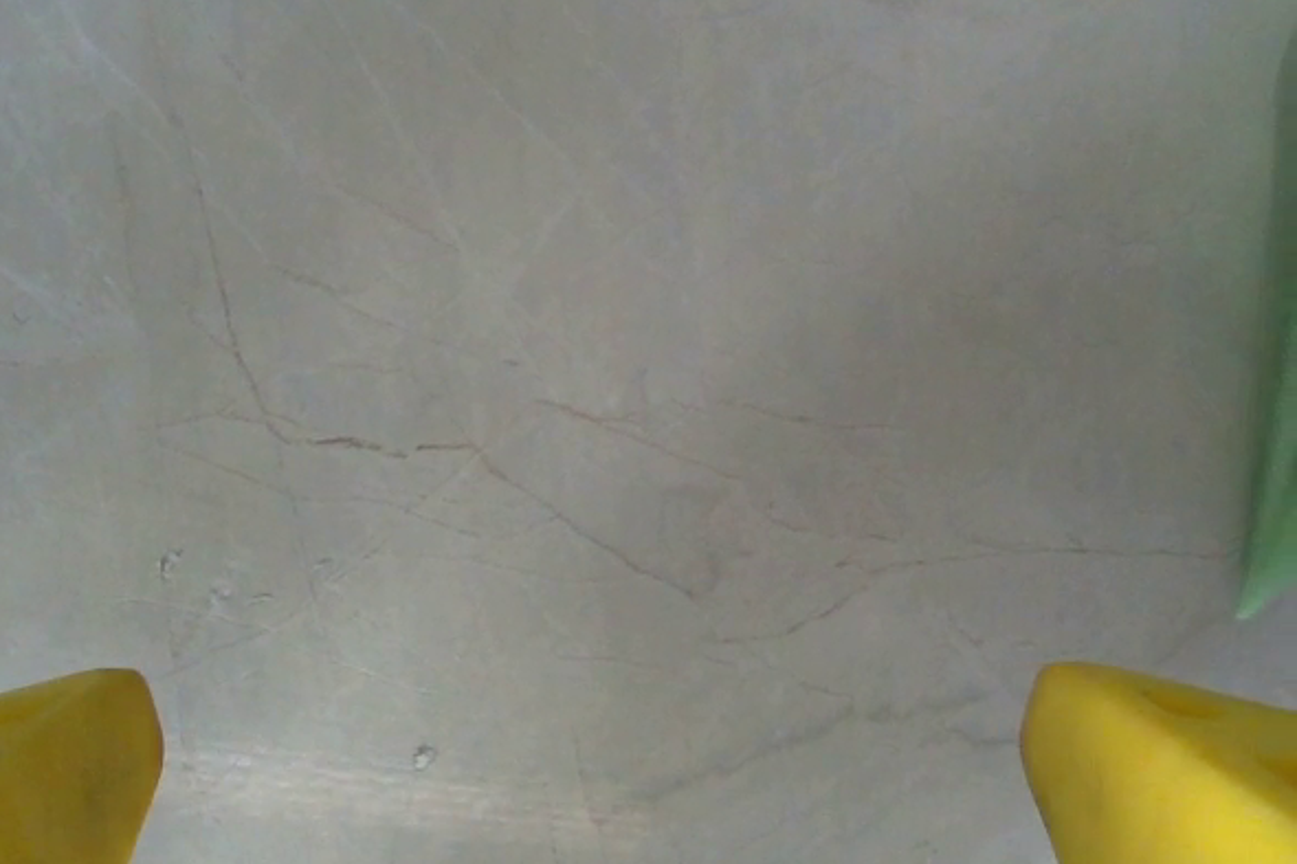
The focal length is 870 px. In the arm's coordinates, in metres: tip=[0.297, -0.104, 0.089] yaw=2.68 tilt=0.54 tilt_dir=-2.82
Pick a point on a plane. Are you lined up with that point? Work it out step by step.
Plane: at (1276, 407)
Where the gripper would land: (428, 546)
Error right in the picture ≈ 0.246 m
Error up in the picture ≈ 0.014 m
Picture right, in the arm's axes = (cos(yaw), sin(yaw)) = (cos(2.68), sin(2.68)) = (-0.895, 0.445)
Picture up, in the arm's axes = (-sin(yaw), cos(yaw)) = (-0.445, -0.895)
Move = error right × picture right + error up × picture up = 0.246 × (-0.895, 0.445) + 0.014 × (-0.445, -0.895) = (-0.226, 0.097) m
Goal = tip + move = (0.297, -0.104) + (-0.226, 0.097) = (0.071, -0.007) m
Length of the move = √((-0.226)² + 0.097²) = 0.246 m
Lined up (within 0.02 m)? 0.246 ≥ 0.02, so no
